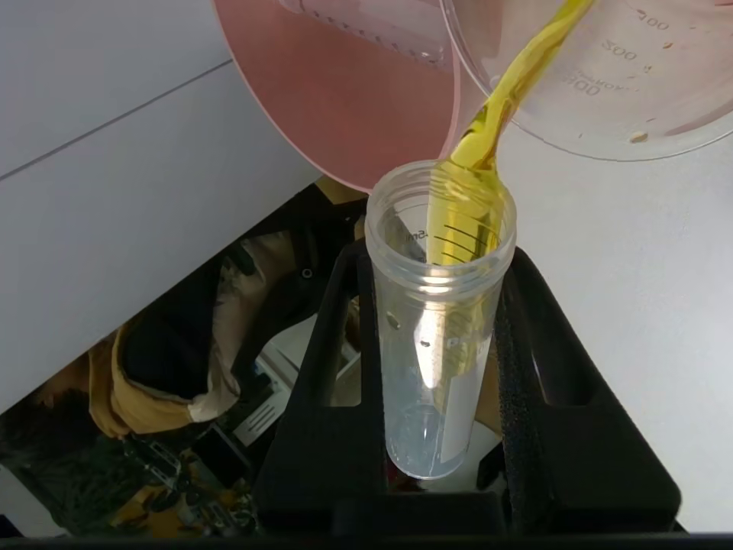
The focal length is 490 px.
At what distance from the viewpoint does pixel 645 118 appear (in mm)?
115

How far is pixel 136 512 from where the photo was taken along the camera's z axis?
2595 mm

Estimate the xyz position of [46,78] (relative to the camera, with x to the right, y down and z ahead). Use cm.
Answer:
(-19.2, -11.8, 30.3)

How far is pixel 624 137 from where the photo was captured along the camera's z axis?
113 millimetres

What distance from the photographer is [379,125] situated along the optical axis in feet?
0.89

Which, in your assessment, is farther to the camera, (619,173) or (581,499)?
(619,173)

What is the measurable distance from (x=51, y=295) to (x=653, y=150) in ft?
1.77

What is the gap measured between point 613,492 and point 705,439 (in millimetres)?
312

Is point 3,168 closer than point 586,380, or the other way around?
point 586,380

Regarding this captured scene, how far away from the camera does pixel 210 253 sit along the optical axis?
2.448 ft

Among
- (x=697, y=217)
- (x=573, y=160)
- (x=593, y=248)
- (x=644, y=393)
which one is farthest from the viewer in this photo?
(x=644, y=393)

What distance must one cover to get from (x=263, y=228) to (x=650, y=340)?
85.9 centimetres

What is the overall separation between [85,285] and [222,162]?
19.4 centimetres

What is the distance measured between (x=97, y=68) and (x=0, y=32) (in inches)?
2.58

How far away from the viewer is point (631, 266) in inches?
10.38

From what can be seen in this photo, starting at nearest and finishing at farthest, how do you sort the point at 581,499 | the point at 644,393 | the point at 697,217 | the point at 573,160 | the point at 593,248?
the point at 581,499 → the point at 697,217 → the point at 573,160 → the point at 593,248 → the point at 644,393

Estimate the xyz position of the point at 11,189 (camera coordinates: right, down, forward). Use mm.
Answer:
(-245, -60, 351)

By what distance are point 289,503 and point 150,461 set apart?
291.8 centimetres

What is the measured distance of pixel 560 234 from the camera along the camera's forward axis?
286 millimetres

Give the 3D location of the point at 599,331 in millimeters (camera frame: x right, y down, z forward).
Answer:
(153, 37, 313)

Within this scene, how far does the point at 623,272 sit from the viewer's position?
270 millimetres

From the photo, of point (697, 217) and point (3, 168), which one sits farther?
point (3, 168)

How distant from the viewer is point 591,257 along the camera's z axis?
28.0cm
